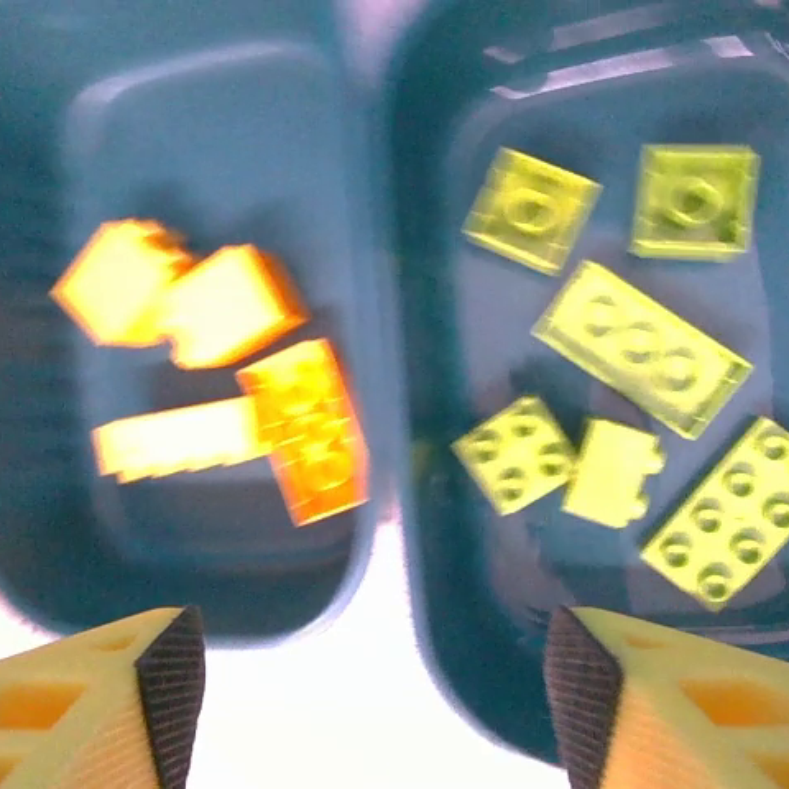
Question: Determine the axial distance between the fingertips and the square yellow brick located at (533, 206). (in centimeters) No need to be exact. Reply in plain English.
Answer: Roughly 16 centimetres ahead of the tips.

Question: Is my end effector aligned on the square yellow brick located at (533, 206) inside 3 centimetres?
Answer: No.

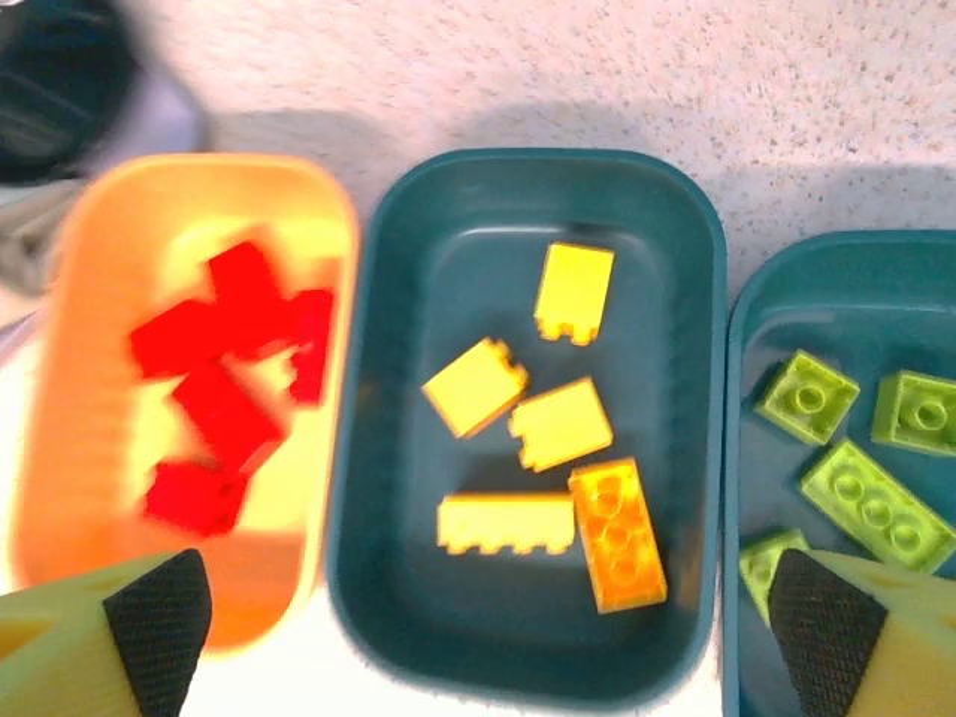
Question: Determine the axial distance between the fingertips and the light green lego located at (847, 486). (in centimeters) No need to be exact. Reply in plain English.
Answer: Roughly 15 centimetres ahead of the tips.

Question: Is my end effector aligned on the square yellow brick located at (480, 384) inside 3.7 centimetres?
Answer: No.

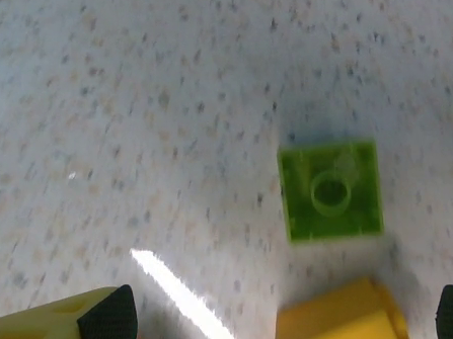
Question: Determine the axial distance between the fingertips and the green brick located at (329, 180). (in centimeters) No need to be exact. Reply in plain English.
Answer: Roughly 4 centimetres ahead of the tips.

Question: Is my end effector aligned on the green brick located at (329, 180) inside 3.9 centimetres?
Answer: Yes.

